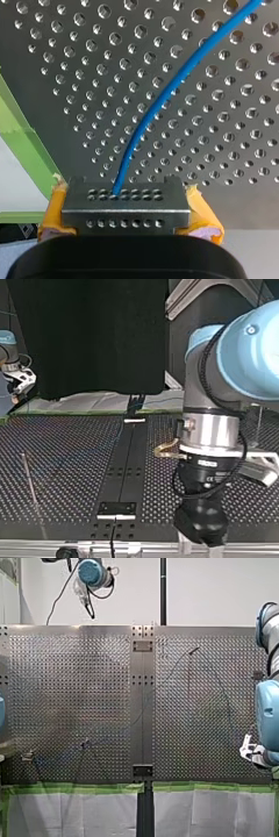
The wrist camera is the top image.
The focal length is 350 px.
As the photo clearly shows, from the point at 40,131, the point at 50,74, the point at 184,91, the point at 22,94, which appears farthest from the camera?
the point at 40,131

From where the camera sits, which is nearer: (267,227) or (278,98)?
(278,98)

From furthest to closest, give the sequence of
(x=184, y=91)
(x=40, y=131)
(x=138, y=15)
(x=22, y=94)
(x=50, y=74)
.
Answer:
(x=40, y=131) → (x=22, y=94) → (x=50, y=74) → (x=184, y=91) → (x=138, y=15)

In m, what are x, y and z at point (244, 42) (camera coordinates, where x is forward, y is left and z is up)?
(0.234, -0.068, 0.063)

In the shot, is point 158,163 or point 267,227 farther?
point 267,227

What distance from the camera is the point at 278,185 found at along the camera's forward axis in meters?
0.305

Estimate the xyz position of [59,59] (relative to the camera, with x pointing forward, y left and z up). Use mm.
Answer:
(276, 63, 63)

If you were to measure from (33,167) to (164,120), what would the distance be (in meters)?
0.169

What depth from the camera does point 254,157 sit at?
0.960 ft

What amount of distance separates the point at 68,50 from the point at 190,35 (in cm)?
9.5

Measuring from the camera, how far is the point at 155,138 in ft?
1.002

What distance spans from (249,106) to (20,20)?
0.182 m

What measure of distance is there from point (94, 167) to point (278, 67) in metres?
0.193

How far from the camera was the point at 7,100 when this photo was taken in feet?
1.048

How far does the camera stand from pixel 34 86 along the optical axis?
0.300 m

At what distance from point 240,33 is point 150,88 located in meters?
0.075

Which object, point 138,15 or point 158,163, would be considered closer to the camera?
point 138,15

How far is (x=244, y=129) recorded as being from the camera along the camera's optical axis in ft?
0.908

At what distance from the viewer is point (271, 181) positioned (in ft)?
1.000

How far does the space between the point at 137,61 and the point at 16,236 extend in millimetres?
809

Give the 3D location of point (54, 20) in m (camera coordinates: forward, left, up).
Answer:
(0.256, 0.063, 0.087)

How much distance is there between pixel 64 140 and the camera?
1.099 ft

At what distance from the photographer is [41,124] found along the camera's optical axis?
1.082 ft
